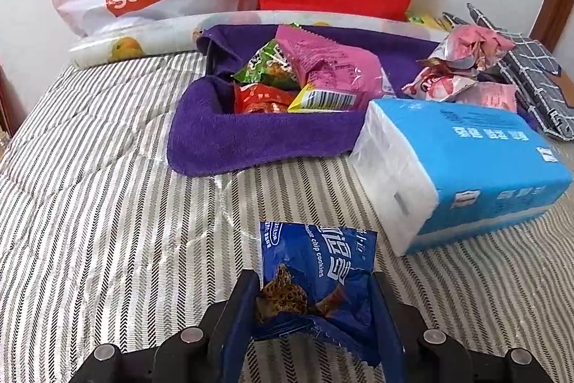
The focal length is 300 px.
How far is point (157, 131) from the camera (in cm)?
22.1
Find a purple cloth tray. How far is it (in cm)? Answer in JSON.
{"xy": [211, 139], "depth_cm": 17.9}
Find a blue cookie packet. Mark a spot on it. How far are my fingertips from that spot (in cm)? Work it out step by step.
Where the fingertips would meet: pixel (313, 280), depth ≈ 13.1 cm
Blue cookie packet: pixel (317, 271), depth ≈ 11.2 cm
Forward = object depth - fingertip depth = 11.2 - 13.1 = -1.9 cm
Right of the fingertips ≈ 0.2 cm
Down from the fingertips ≈ -0.8 cm
Straight-line distance = sqrt(forward^2 + right^2 + down^2) = sqrt((-1.9)^2 + 0.2^2 + (-0.8)^2) = 2.1 cm
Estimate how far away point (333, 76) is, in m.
0.21
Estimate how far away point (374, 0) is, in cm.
36.3
